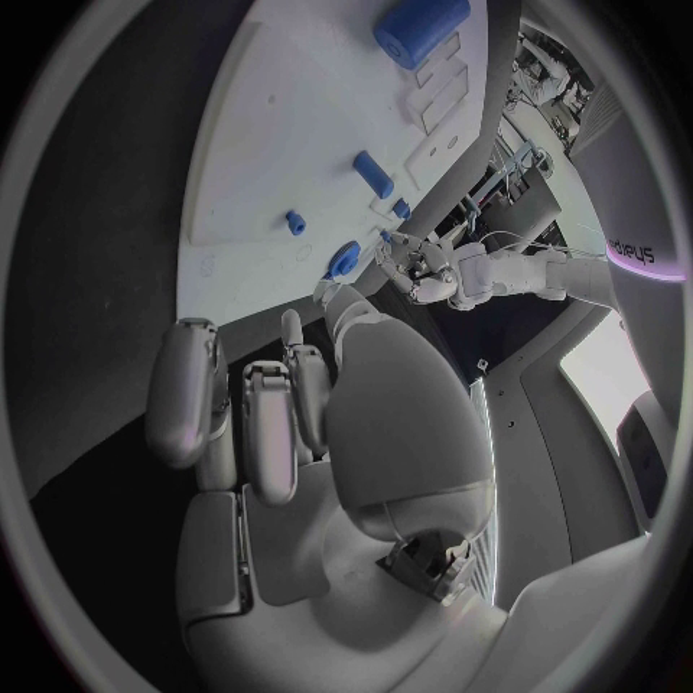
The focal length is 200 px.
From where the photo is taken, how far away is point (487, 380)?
2.917 metres

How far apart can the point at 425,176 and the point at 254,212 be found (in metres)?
0.275

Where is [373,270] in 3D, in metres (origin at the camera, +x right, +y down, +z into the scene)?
(0.085, -0.158, 0.495)

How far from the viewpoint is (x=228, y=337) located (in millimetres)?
237

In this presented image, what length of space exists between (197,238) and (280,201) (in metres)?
0.060

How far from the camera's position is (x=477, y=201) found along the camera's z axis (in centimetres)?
100.4

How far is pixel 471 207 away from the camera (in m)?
1.009

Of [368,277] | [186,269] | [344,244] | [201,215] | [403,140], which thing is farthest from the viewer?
[368,277]

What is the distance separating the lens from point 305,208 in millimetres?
144

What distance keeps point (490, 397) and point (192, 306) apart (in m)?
3.775

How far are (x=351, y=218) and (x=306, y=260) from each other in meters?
0.070

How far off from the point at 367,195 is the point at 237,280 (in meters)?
0.164

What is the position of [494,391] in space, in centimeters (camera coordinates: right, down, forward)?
(260.3, 63.2, 266.5)

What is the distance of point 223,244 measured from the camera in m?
0.123

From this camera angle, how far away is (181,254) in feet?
0.331

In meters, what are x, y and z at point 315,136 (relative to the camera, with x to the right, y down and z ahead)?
(-0.016, -0.105, 0.094)

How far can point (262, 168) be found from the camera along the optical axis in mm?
88

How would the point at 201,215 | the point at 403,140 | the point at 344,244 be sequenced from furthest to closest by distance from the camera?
the point at 344,244
the point at 403,140
the point at 201,215

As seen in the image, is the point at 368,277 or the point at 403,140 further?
the point at 368,277

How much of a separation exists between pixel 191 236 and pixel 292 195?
0.238 feet

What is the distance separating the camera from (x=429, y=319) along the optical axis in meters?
2.571

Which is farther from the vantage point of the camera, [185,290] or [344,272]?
[344,272]

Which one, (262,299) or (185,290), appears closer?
(185,290)
